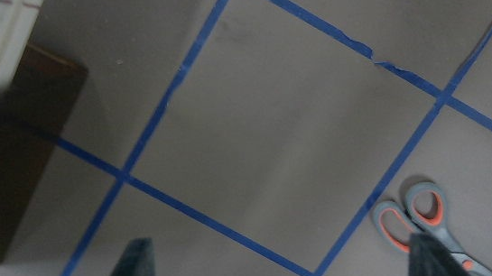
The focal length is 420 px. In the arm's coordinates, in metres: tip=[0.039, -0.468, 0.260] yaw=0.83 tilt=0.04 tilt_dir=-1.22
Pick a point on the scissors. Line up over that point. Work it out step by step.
Scissors: pixel (417, 222)
Where the gripper would land: (266, 114)
Offset right in the image ≈ 0.157 m
Offset up in the image ≈ -0.120 m
Image right, in the arm's axes = (cos(yaw), sin(yaw)) = (cos(0.83), sin(0.83)) = (0.675, 0.738)
Image up, in the arm's axes = (-sin(yaw), cos(yaw)) = (-0.738, 0.675)
Move = offset right · image right + offset up · image up = 0.157 · (0.675, 0.738) + (-0.120) · (-0.738, 0.675) = (0.195, 0.035) m
Goal = tip + move = (0.039, -0.468) + (0.195, 0.035) = (0.234, -0.433) m
Length of the move = √(0.195² + 0.035²) = 0.198 m
Already lined up (within 0.02 m)? 0.198 ≥ 0.02, so no
